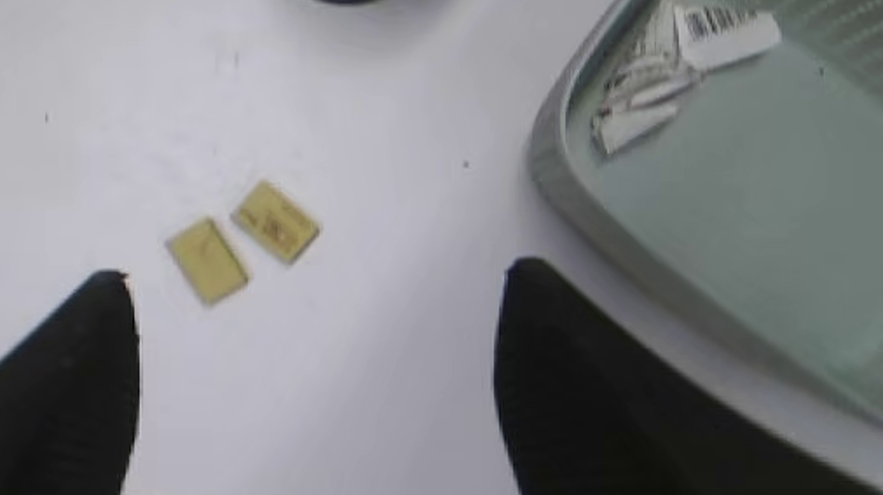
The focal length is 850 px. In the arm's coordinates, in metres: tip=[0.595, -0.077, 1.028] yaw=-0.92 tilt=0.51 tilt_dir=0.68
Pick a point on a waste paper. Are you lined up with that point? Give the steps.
Waste paper: pixel (674, 60)
Where the gripper would land: (318, 257)
Offset right in the picture ≈ 0.148 m
Offset up in the picture ≈ 0.081 m
Picture right, in the arm's axes = (cos(yaw), sin(yaw)) = (cos(-0.92), sin(-0.92)) = (0.606, -0.796)
Picture up, in the arm's axes = (-sin(yaw), cos(yaw)) = (0.796, 0.606)
Move = offset right × picture right + offset up × picture up = 0.148 × (0.606, -0.796) + 0.081 × (0.796, 0.606) = (0.154, -0.069) m
Target = tip + move = (0.595, -0.077) + (0.154, -0.069) = (0.749, -0.146) m
Length of the move = √(0.154² + (-0.069)²) = 0.169 m
Lined up (within 0.02 m)? 0.169 ≥ 0.02, so no
